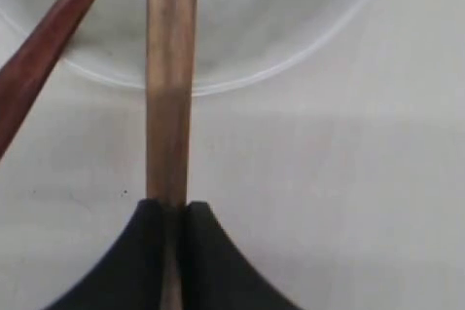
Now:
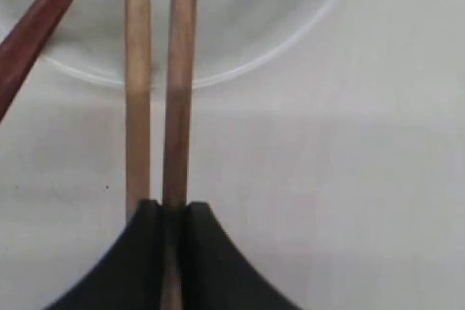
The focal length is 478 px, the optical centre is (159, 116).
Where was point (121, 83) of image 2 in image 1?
[140, 86]
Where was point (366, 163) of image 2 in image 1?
[392, 168]
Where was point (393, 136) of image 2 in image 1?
[420, 141]
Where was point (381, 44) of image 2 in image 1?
[409, 45]
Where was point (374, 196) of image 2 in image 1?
[400, 202]
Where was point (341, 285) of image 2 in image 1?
[365, 293]
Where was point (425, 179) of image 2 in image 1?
[453, 186]
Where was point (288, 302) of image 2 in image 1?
on the gripper
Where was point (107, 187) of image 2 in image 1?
[125, 191]
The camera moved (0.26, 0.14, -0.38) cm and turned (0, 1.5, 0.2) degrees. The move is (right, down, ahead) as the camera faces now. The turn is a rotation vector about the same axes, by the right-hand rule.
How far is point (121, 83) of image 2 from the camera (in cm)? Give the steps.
In image 1: (140, 86)
Lens distortion: small
Without the rotation = (140, 86) rotated by (0, -1.5, -0.2) degrees = (127, 86)
Shift in x = 127 - 121 = 6 px, too small to triangulate
Depth by eye: about 13.8 cm
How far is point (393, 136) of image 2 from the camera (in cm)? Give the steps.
In image 1: (420, 141)
Lens distortion: small
Without the rotation = (420, 141) rotated by (0, -1.5, -0.2) degrees = (404, 140)
Shift in x = 404 - 393 = 11 px
Pixels from centre = 404 - 159 = 245 px
Depth = (focal length * move right - pixels from centre * move ahead) / shift = (478 * 0.26 - 245 * (-0.38)) / 11 = (124.28 - (-93.1)) / 11 = 217.38 / 11 = 19.8 cm
